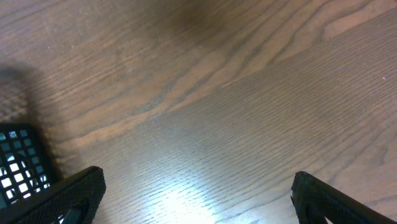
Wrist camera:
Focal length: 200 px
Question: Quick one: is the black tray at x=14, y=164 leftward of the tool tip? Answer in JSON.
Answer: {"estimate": true}

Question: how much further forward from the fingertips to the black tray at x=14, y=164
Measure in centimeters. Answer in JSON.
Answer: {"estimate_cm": 11}

